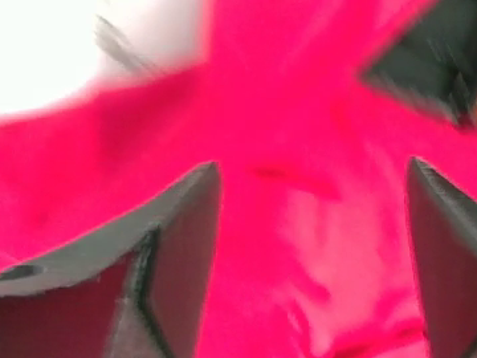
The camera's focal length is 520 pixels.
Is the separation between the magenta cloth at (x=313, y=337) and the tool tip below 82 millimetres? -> No.
